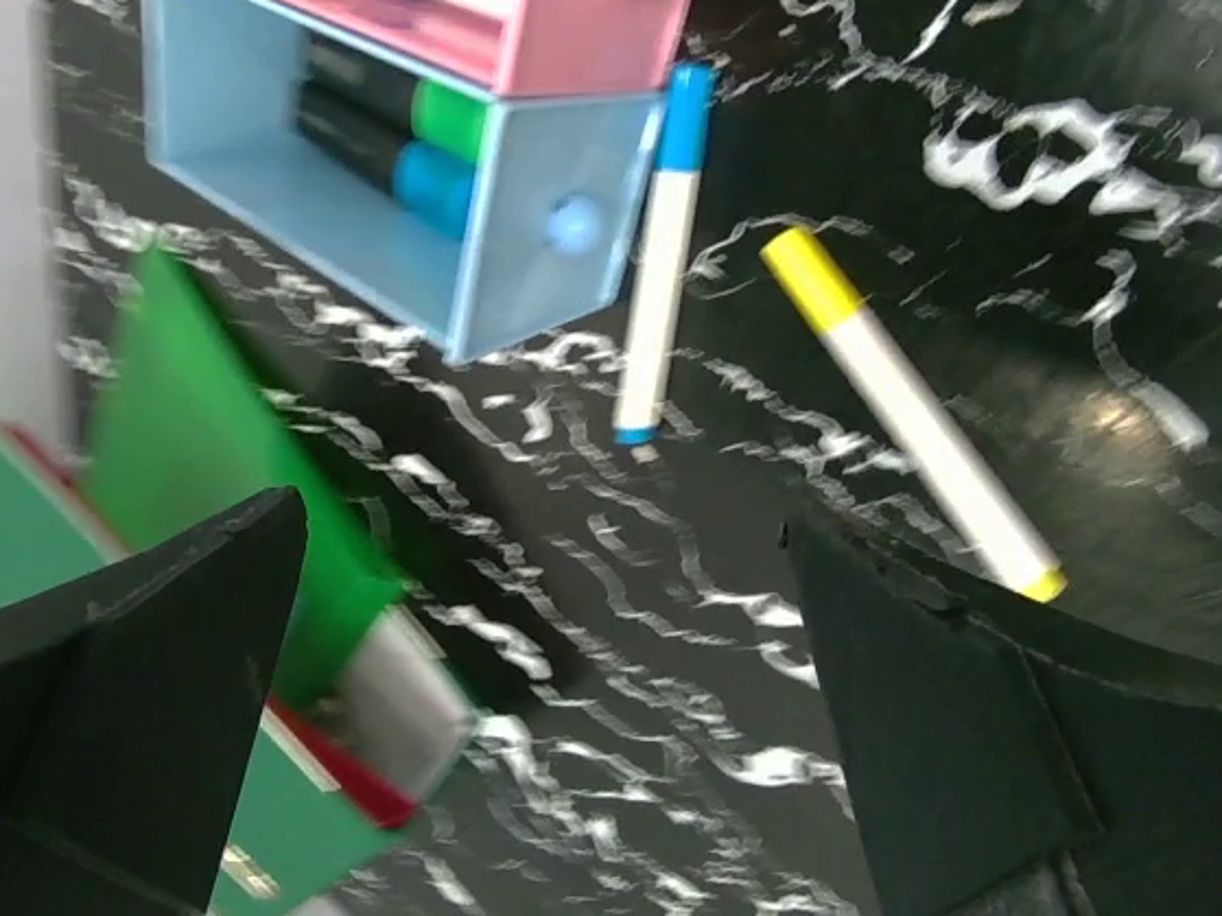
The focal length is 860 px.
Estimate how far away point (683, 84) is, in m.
0.251
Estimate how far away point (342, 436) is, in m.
0.410
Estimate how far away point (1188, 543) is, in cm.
21.0
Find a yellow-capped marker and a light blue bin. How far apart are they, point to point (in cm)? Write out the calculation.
Yellow-capped marker: pixel (971, 495), depth ≈ 23.7 cm
Light blue bin: pixel (538, 261), depth ≈ 25.0 cm
Gap across the image ≈ 13.9 cm
Depth gap = 25.0 - 23.7 = 1.3 cm
Distance = sqrt(gap across the image^2 + depth gap^2) = sqrt(13.9^2 + 1.3^2) = 14.0 cm
